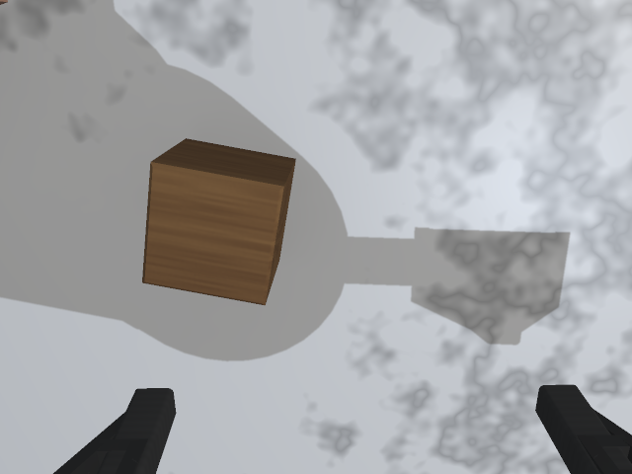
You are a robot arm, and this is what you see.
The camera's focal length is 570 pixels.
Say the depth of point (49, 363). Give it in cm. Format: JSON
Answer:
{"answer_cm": 16.8}
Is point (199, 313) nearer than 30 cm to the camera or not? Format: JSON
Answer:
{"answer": true}
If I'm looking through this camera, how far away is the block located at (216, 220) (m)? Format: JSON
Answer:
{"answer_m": 0.119}
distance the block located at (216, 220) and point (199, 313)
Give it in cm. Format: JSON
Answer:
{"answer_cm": 4.8}
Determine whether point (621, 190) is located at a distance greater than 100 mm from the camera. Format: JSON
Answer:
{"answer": true}
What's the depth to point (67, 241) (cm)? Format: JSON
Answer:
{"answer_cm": 15.4}
